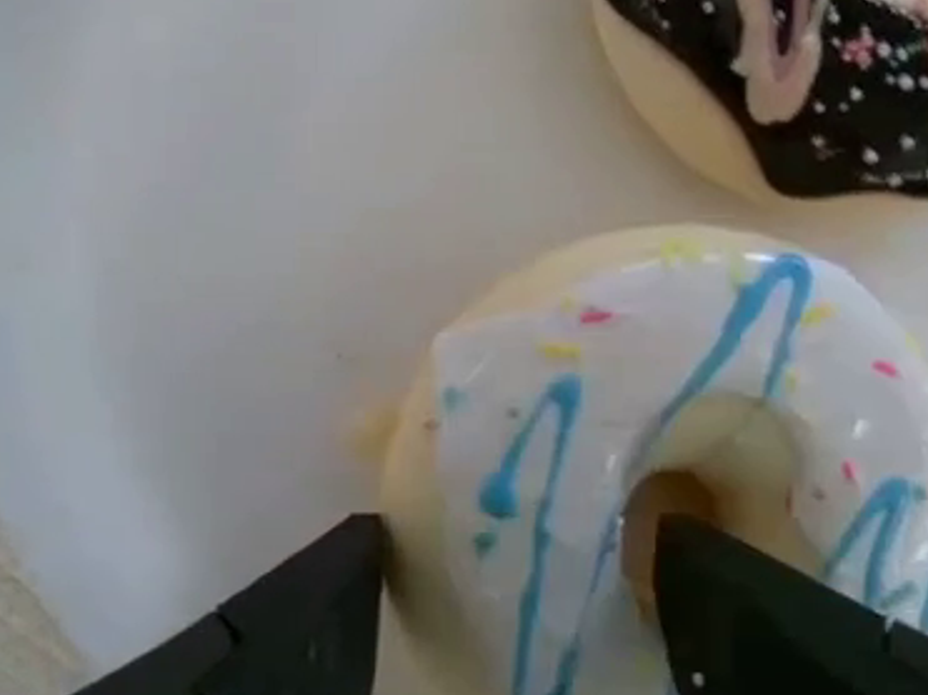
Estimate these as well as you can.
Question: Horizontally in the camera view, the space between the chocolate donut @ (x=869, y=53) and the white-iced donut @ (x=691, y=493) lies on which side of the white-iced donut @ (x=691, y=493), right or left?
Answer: right

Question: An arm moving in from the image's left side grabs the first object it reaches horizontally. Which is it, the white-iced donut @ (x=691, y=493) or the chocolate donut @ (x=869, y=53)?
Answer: the white-iced donut

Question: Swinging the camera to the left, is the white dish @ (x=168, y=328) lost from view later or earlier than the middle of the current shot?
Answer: later

